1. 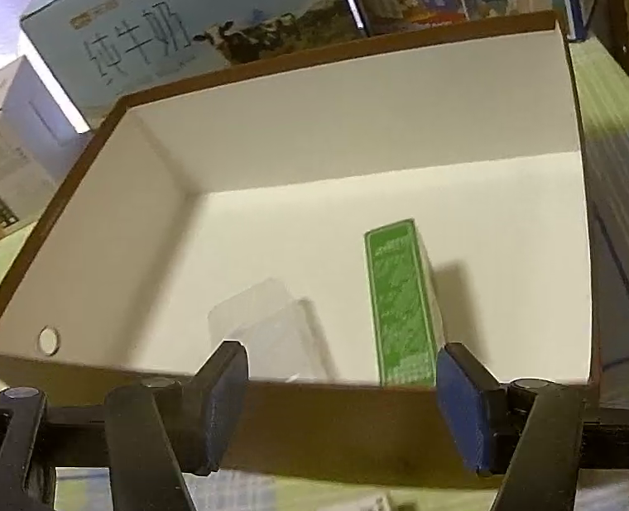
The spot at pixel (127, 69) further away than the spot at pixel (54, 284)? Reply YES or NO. YES.
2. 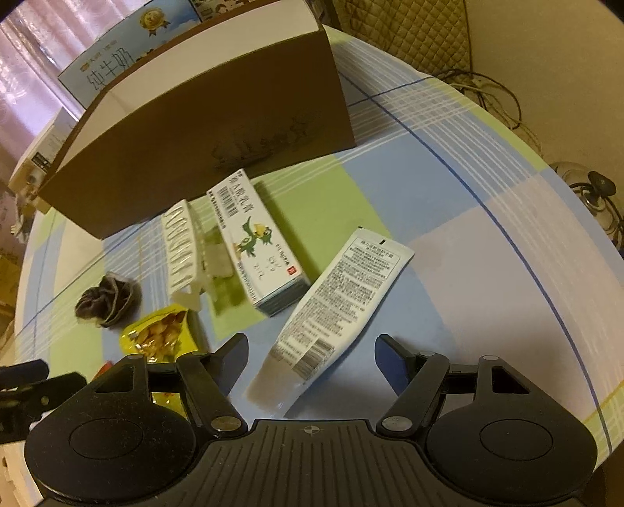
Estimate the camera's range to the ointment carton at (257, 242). 20.0 cm.
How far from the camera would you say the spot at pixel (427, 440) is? 5.1 cm.
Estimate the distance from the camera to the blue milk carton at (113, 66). 33.9 cm.
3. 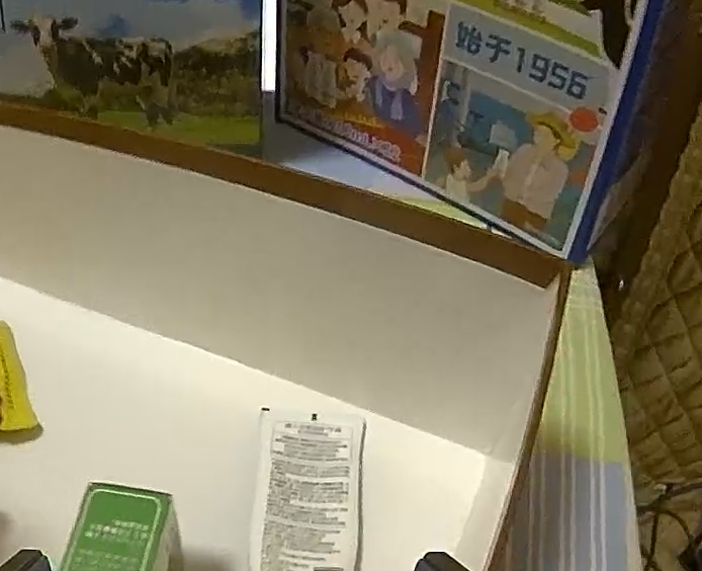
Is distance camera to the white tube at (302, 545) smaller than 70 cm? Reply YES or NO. YES.
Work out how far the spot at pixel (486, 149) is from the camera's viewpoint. 42.2 cm.
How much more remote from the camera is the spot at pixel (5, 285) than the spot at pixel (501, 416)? 6.9 cm.
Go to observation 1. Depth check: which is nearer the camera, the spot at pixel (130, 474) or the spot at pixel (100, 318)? The spot at pixel (130, 474).
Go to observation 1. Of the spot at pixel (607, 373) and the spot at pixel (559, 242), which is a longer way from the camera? The spot at pixel (559, 242).
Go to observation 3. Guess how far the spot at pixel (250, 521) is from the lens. 29.9 cm.
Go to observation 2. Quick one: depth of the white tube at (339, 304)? 18.1 cm.
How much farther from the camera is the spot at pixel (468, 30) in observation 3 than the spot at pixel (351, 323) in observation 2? 21.3 cm.
